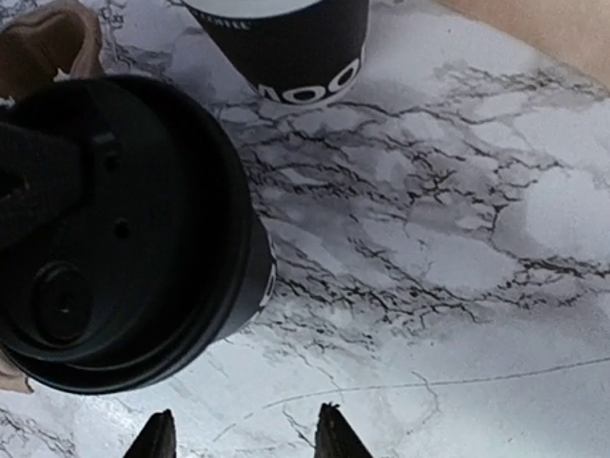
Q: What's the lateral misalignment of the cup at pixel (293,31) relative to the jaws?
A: 18 millimeters to the right
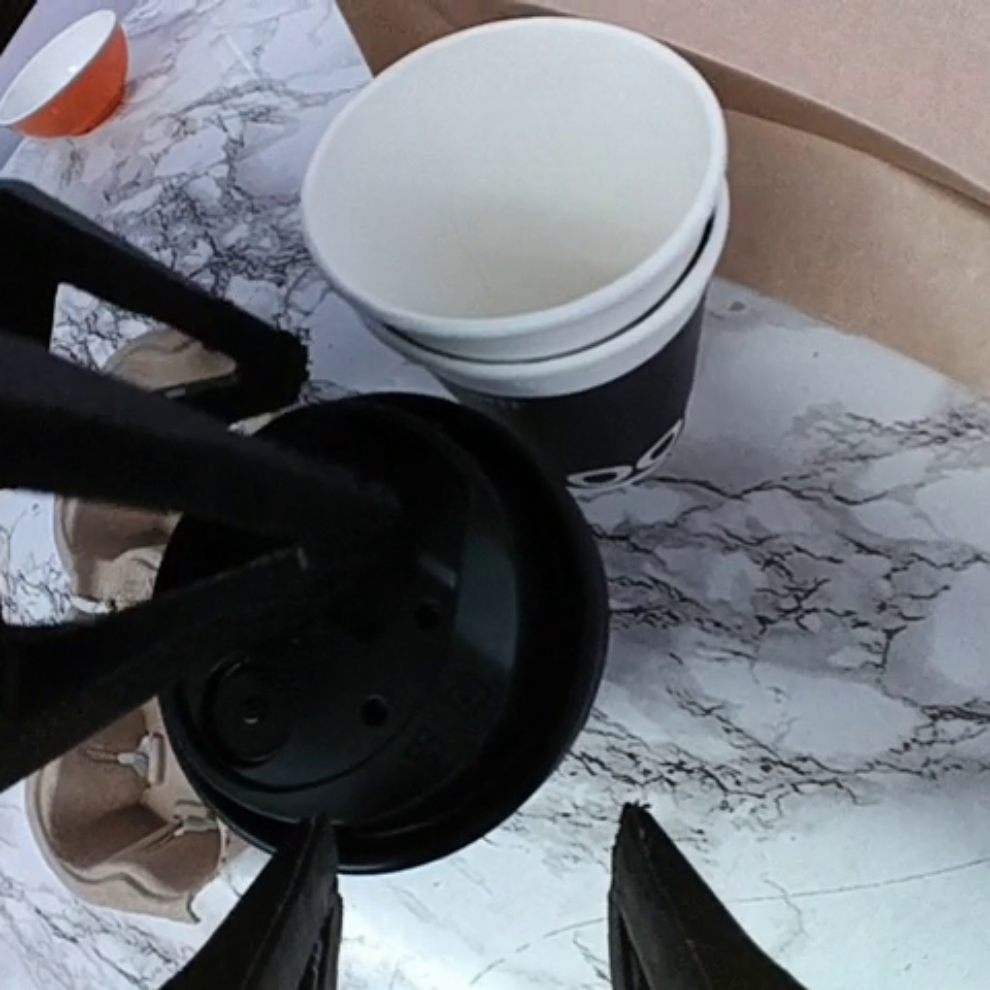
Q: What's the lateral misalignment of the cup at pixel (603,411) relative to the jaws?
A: 31 millimeters to the right
